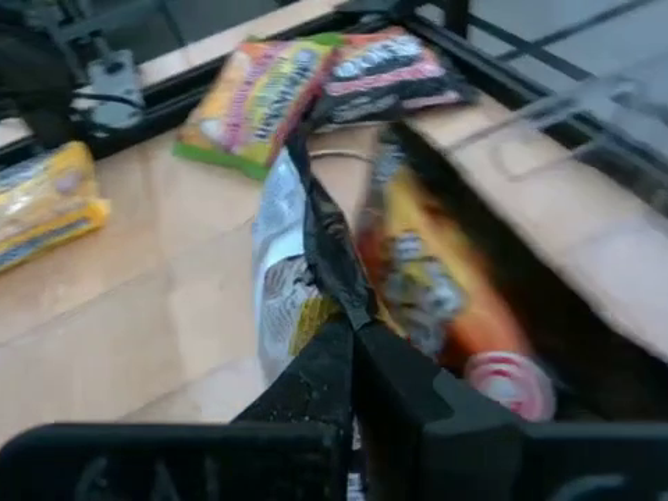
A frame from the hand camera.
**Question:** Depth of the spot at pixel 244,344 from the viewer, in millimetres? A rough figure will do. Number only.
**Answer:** 274

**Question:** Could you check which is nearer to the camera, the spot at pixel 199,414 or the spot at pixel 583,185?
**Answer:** spot at pixel 199,414

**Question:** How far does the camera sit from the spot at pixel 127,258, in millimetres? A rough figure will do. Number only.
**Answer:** 340

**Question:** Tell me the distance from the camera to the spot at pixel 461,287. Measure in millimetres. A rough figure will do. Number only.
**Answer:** 135

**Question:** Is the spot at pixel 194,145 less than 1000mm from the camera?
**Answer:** yes

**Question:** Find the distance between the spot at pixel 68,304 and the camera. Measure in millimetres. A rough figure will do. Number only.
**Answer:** 319

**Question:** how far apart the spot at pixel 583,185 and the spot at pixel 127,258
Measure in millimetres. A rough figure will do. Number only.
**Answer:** 332

